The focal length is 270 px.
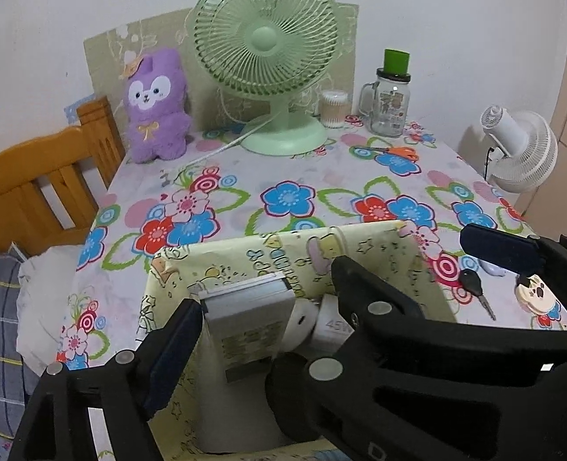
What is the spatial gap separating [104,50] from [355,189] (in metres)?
0.575

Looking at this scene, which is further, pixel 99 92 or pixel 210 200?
pixel 99 92

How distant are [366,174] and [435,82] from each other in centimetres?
46.2

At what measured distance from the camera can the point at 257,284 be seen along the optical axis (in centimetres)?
12.7

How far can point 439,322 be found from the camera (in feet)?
0.196

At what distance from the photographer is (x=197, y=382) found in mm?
192

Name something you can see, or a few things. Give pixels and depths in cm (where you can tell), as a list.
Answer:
- cartoon charm (535, 297)
- silver power bank (250, 327): 13.2 cm
- pale yellow cartoon-print box (287, 248): 19.8 cm
- car key (478, 292): 24.9 cm

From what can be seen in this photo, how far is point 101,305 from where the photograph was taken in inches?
10.15

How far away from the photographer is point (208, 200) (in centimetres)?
38.3

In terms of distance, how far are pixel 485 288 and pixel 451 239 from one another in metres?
0.084

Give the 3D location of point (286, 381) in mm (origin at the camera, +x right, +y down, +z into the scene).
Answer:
(2, 113, 182)

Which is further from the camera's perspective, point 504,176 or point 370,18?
point 504,176

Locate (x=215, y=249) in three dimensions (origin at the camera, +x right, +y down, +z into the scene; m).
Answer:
(-0.048, 0.013, 0.189)

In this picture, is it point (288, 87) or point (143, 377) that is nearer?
point (143, 377)

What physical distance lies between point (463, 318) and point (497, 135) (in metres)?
0.646

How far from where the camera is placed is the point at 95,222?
0.366 metres

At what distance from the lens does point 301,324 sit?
7.93 inches

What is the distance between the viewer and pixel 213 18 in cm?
27.3
